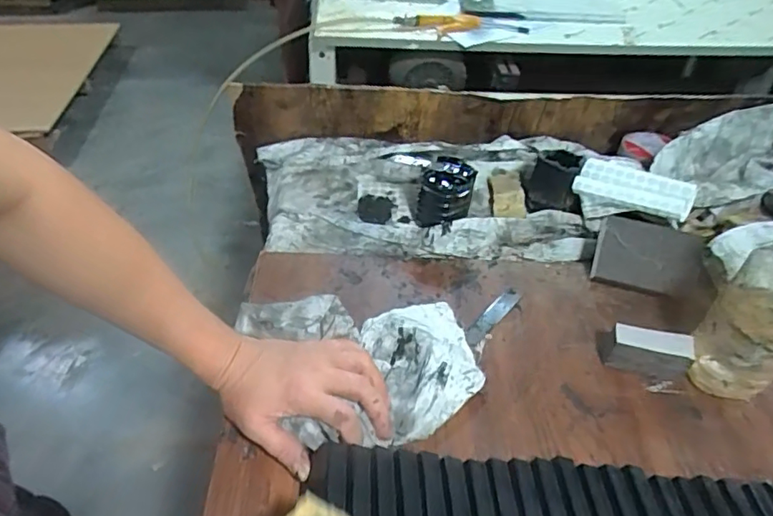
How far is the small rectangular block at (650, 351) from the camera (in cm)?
51.8
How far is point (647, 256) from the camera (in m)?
0.573
